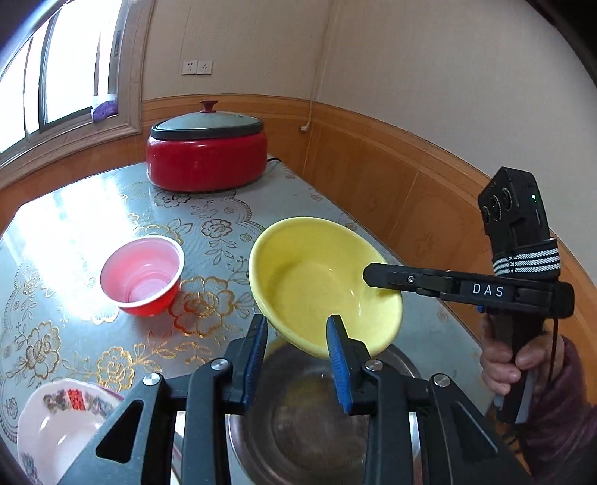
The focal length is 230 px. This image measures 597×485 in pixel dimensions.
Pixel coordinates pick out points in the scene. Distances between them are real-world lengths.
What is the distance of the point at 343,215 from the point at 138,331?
17.73 inches

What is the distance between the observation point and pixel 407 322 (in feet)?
0.998

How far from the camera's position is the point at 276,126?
1.342 metres

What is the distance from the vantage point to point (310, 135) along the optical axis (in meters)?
1.491

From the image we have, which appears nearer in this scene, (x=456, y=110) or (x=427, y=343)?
(x=427, y=343)

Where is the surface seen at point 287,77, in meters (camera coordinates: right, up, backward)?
(-0.059, 1.181, -1.129)

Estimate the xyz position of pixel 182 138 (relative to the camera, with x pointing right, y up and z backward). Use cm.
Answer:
(-24.2, 25.8, -38.9)

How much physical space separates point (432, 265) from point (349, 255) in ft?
3.368

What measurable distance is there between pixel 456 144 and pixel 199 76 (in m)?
1.344

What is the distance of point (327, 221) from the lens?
190 mm

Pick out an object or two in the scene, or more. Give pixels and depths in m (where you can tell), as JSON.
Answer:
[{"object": "red cup", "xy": [144, 276], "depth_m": 0.266}, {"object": "white patterned bowl", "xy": [56, 422]}, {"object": "red lidded cooker", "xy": [205, 157], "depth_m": 0.419}]

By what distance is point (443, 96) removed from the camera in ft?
2.214

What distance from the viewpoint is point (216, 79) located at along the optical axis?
934mm

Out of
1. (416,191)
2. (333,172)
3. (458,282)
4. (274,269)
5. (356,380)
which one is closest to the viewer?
(356,380)

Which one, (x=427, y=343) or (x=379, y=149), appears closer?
(x=427, y=343)

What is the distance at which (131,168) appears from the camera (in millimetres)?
540

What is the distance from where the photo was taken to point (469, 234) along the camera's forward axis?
31.46 inches

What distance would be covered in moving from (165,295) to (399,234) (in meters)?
1.161
